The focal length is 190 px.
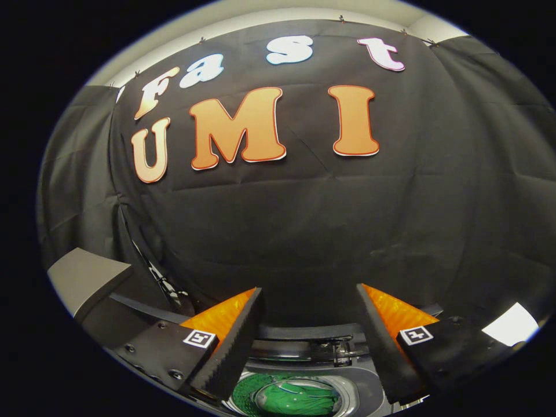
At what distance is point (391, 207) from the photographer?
617 millimetres

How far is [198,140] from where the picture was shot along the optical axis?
26.89 inches

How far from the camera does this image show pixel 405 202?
23.73 inches

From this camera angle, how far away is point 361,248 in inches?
26.84

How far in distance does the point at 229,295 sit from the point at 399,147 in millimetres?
1134

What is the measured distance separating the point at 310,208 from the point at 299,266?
287 mm

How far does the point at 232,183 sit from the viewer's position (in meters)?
0.707

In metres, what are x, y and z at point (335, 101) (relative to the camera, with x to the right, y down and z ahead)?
(0.184, -0.446, 0.560)

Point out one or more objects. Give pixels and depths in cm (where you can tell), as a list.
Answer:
- black cloth wall [305, 220]: 69.1 cm
- grey slab [86, 277]
- washing machine [360, 385]

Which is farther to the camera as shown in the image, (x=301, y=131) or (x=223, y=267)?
(x=223, y=267)

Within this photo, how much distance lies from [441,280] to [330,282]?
571 millimetres

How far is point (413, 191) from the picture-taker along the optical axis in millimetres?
582

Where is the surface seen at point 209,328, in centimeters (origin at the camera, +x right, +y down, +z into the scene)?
(-4.3, 7.6, 8.2)

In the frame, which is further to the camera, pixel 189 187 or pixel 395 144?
pixel 189 187

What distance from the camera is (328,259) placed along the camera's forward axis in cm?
71.7

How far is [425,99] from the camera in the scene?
0.475m

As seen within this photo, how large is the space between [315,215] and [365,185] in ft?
0.724
